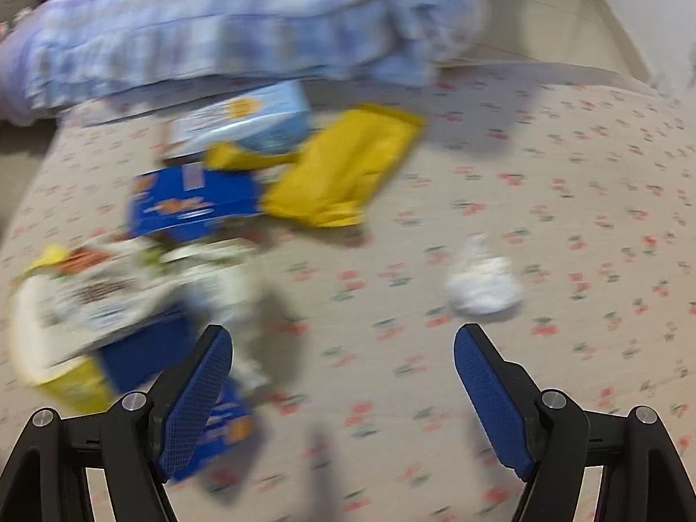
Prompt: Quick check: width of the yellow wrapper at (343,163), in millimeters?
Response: 59 millimeters

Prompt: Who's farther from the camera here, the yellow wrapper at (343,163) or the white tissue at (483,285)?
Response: the yellow wrapper

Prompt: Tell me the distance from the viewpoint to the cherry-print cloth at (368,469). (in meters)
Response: 0.158 meters

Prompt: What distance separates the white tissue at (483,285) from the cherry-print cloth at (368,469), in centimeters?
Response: 11.8 centimeters

